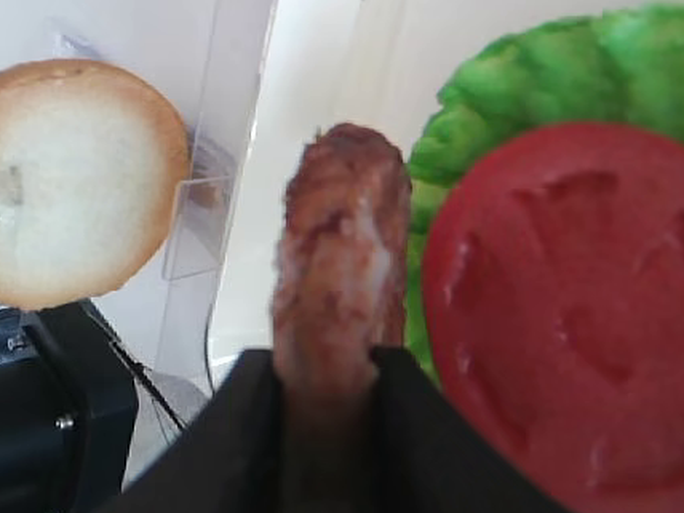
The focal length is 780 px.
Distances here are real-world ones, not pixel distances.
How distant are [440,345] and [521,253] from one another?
1.27 inches

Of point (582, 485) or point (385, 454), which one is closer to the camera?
point (385, 454)

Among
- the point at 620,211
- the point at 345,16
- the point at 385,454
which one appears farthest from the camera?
the point at 345,16

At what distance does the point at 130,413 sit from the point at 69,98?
0.216 metres

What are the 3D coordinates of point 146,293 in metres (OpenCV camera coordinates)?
(-0.092, 0.017, 0.365)

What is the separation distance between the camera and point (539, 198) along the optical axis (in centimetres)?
15.5

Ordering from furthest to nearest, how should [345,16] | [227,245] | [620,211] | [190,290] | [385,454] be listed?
1. [190,290]
2. [227,245]
3. [345,16]
4. [620,211]
5. [385,454]

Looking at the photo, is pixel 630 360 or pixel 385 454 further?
pixel 630 360

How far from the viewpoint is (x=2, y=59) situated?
1.514ft

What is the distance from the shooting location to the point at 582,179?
0.147 metres

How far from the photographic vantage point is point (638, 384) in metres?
0.144

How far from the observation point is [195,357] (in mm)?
320

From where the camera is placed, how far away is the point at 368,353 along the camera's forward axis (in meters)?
0.107

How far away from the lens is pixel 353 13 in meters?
0.230

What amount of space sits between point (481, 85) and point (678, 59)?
0.042 meters

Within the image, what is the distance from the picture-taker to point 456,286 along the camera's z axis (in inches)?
6.84

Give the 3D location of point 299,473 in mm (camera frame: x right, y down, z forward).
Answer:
(-6, 30, 108)

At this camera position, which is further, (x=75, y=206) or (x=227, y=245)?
(x=75, y=206)

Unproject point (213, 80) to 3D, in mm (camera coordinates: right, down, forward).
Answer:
(-48, -66, 291)

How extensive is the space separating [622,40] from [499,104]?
3.1cm

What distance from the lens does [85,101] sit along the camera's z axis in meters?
0.260

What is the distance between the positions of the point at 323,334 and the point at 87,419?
1.126 feet

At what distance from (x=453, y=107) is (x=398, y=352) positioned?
7.6 centimetres
